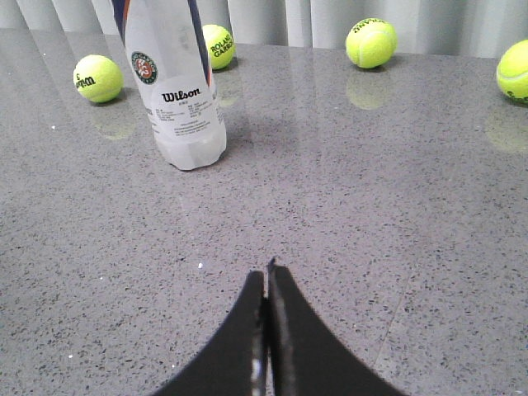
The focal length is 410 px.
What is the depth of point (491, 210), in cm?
33.3
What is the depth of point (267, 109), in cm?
52.7
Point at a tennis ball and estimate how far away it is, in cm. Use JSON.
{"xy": [371, 41], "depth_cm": 55.2}
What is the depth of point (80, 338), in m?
0.282
